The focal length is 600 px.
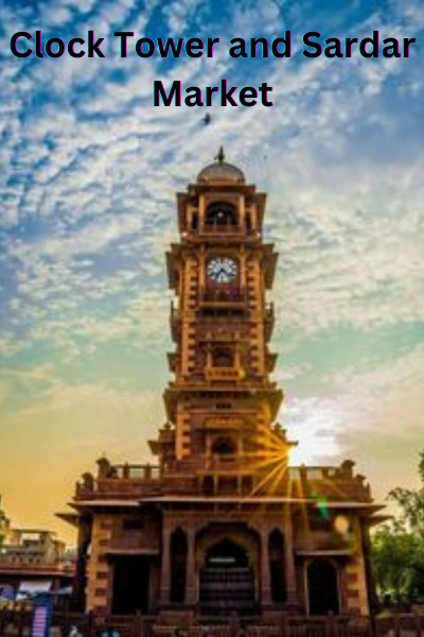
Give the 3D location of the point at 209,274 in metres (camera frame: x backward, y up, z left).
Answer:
(-34.44, 2.52, 0.15)

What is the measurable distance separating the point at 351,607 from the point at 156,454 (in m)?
15.1

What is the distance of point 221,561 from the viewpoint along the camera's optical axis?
25969 mm

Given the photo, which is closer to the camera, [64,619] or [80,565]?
[64,619]

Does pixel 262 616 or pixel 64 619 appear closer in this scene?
pixel 64 619

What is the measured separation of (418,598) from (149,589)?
993 inches

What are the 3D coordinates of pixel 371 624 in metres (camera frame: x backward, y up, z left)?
(-18.56, -9.43, -4.92)

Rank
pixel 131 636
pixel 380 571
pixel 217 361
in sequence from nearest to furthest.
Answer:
pixel 131 636 → pixel 217 361 → pixel 380 571

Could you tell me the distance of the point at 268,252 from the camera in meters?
35.8

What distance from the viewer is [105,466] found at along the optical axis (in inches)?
1049

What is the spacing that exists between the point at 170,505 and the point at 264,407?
24.6 feet

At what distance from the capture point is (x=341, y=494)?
25.5 metres

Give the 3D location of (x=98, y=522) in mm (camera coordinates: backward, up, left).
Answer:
(-25375, -8597, 4801)

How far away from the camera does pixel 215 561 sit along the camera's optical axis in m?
26.0

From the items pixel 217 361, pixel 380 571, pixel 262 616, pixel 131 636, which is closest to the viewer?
pixel 131 636

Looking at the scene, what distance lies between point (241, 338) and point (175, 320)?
4020 mm

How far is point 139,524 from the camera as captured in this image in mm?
25453

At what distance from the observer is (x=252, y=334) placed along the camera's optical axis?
32.3 metres

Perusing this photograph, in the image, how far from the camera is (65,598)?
2502 centimetres

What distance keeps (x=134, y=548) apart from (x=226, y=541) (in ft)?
12.6

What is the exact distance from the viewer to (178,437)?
1142 inches

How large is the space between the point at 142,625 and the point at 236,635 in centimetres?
292
